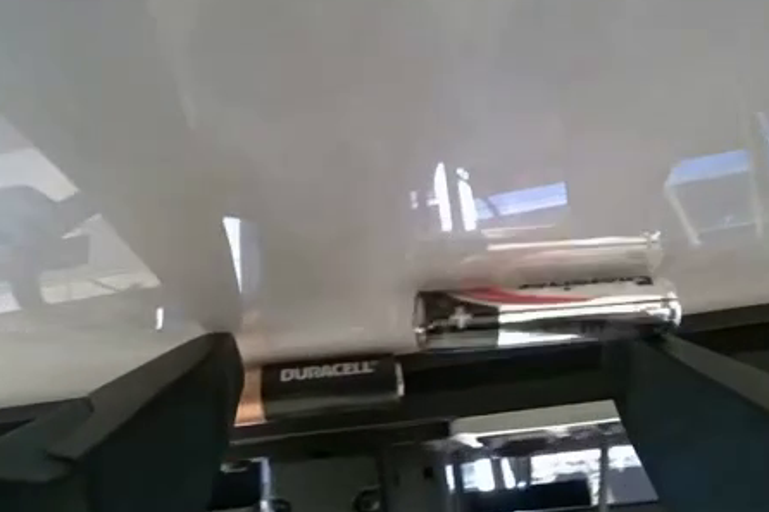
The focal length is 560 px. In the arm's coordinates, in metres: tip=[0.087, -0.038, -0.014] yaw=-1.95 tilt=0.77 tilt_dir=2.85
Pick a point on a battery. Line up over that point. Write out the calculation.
Battery: at (590, 309)
Going straight down, the gripper lands at: (425, 336)
Offset right in the image ~ 0.025 m
Offset up in the image ~ 0.020 m
Image right, in the arm's axes = (cos(yaw), sin(yaw)) = (cos(-1.95), sin(-1.95)) = (-0.370, -0.929)
Image up, in the arm's axes = (-sin(yaw), cos(yaw)) = (0.929, -0.370)
Move = offset right * image right + offset up * image up = 0.025 * (-0.370, -0.929) + 0.020 * (0.929, -0.370) = (0.009, -0.031) m
Target = tip + move = (0.087, -0.038) + (0.009, -0.031) = (0.096, -0.069) m
Length of the move = sqrt(0.009**2 + (-0.031)**2) = 0.032 m
Lined up to begin with (within 0.02 m)? 0.032 >= 0.02, so no
